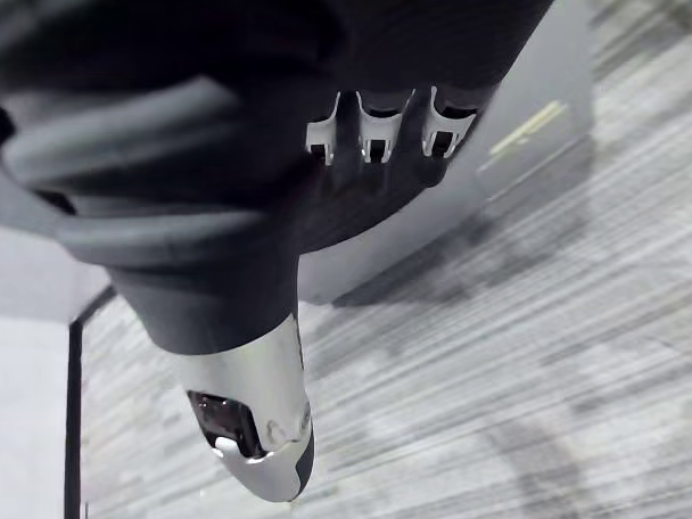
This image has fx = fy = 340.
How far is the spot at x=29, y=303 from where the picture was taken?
About 110.8 centimeters.
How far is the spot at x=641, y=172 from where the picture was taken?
About 50.9 centimeters.
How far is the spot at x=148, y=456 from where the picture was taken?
About 100.0 centimeters.
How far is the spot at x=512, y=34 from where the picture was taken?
About 6.7 centimeters.
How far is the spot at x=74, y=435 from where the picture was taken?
About 116.8 centimeters.
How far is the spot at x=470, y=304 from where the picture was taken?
About 60.1 centimeters.
